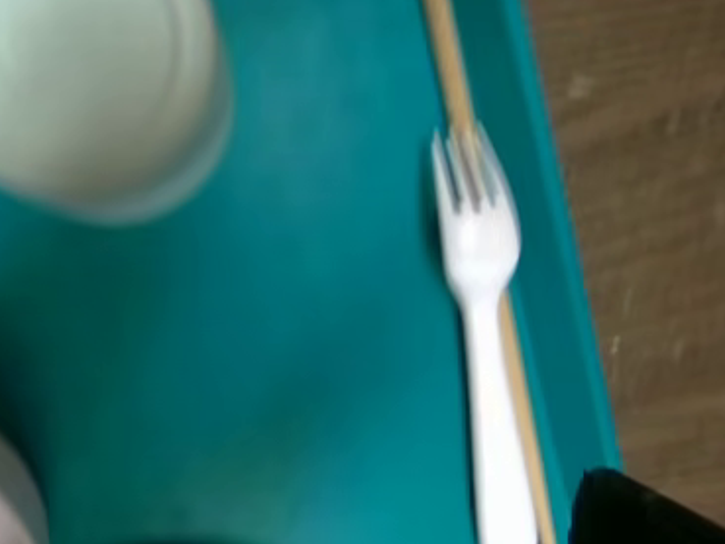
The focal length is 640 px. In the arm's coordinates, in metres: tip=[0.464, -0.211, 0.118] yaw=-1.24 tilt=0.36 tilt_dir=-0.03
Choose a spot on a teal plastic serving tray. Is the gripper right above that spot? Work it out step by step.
Teal plastic serving tray: at (205, 356)
Where the gripper would land: (221, 324)
Error right in the picture ≈ -0.006 m
Error up in the picture ≈ -0.011 m
Picture right, in the arm's axes = (cos(yaw), sin(yaw)) = (cos(-1.24), sin(-1.24)) = (0.325, -0.946)
Picture up, in the arm's axes = (-sin(yaw), cos(yaw)) = (0.946, 0.325)
Move = error right × picture right + error up × picture up = -0.006 × (0.325, -0.946) + (-0.011) × (0.946, 0.325) = (-0.012, 0.002) m
Goal = tip + move = (0.464, -0.211) + (-0.012, 0.002) = (0.452, -0.209) m
Distance to move = √((-0.012)² + 0.002²) = 0.012 m
Lined up (within 0.02 m)? 0.012 < 0.02, so yes
